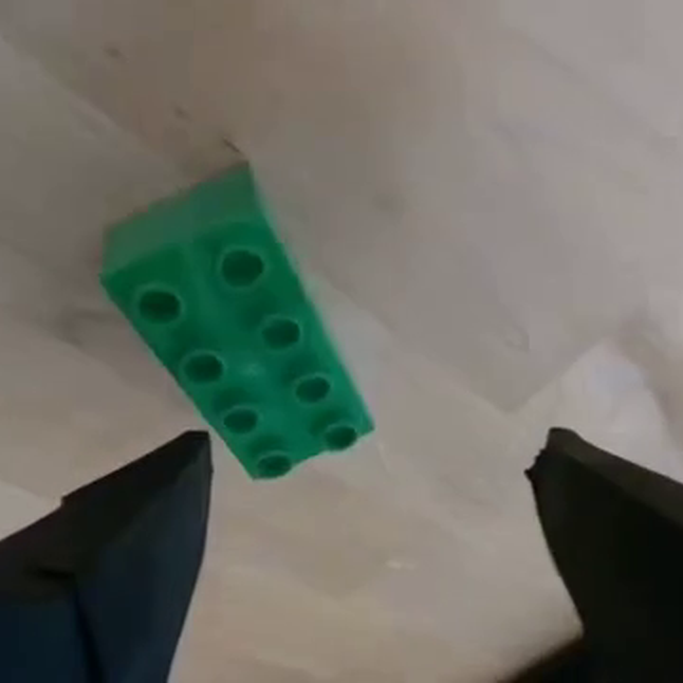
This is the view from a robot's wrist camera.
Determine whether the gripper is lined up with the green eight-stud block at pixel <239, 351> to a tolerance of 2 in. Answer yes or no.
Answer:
Yes.
